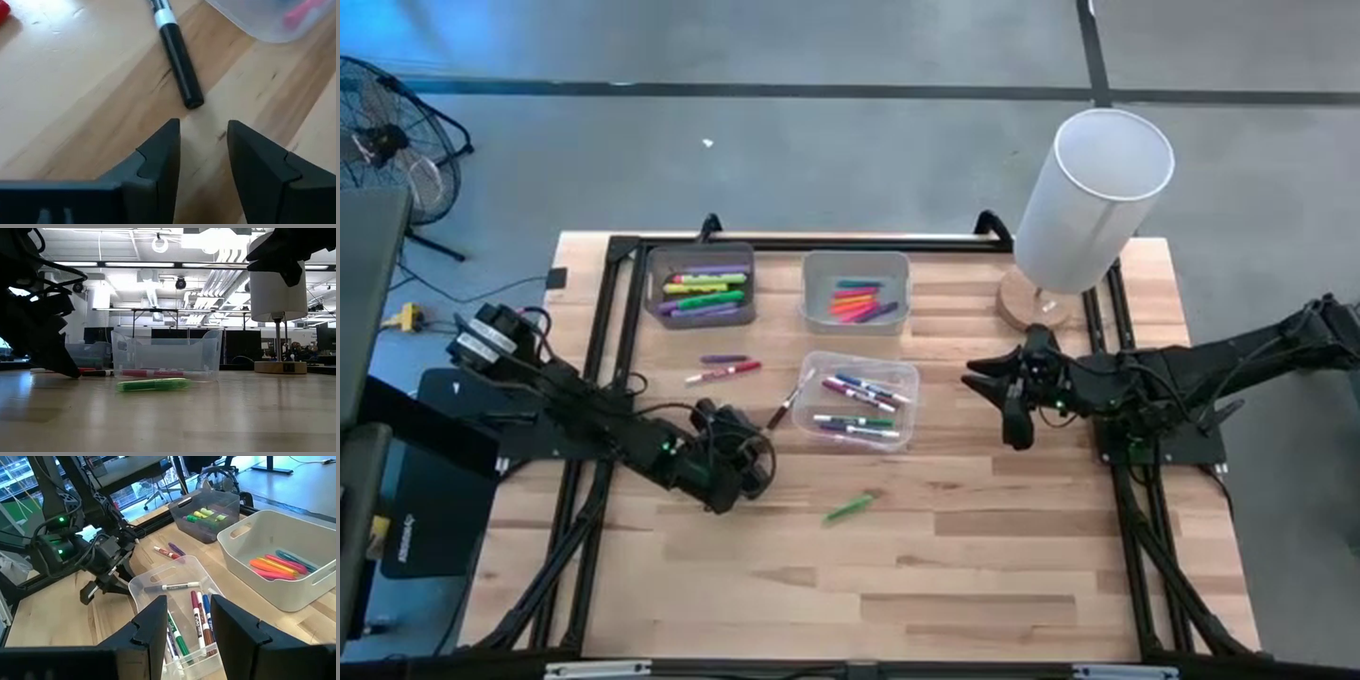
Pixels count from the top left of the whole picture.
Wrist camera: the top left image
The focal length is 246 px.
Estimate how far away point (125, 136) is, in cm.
11.2
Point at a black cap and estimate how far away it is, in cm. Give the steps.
Position in the image: (168, 35)
Opposite edges: (172, 69), (192, 62)
Apparent size = √((192 - 172)² + (69 - 62)²) = 21 px
Actual size ≈ 1.1 cm
Depth = focal length × actual size / apparent size = 246 × 1.1 / 21 = 12.9 cm
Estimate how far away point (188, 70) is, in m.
0.12
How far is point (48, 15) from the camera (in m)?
0.14
